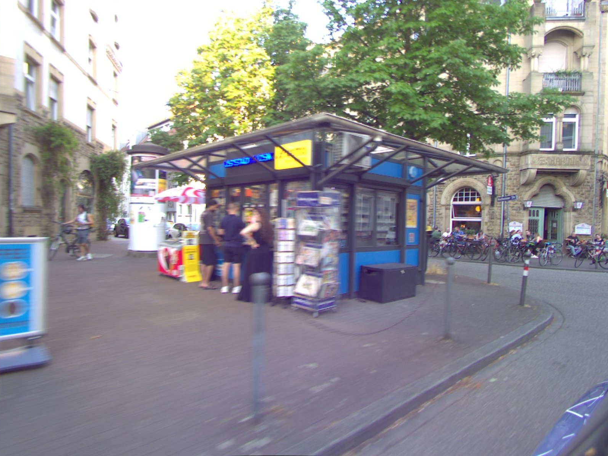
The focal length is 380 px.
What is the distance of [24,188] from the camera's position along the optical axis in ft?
46.6

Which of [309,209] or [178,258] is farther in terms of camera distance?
[178,258]

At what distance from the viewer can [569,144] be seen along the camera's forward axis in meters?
21.0

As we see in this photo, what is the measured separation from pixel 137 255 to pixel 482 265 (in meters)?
13.2

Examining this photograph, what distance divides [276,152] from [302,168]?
0.75 m

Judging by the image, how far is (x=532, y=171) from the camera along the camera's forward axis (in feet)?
67.3

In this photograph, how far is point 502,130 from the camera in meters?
11.3

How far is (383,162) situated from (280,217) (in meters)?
2.77

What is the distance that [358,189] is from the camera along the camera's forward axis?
692 cm

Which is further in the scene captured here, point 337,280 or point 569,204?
point 569,204

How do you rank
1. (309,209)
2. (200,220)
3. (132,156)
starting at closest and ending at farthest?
1. (309,209)
2. (200,220)
3. (132,156)

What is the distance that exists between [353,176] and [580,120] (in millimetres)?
19608

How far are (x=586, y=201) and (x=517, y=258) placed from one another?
263 inches

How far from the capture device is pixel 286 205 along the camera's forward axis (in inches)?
272

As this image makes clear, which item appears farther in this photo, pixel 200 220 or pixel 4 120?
pixel 4 120

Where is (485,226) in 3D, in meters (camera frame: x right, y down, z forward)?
(10.11, -0.09, 21.96)

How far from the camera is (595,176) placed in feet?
69.0

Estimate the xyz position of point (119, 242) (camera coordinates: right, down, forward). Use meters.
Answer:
(-10.46, 0.78, 20.69)

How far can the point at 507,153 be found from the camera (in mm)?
21241

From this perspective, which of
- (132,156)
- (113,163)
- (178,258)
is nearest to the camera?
(178,258)

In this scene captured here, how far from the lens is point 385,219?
813 centimetres

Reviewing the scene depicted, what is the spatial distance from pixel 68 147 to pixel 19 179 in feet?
8.49

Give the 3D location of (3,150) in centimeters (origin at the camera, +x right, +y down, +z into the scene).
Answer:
(-1046, -259, 1240)
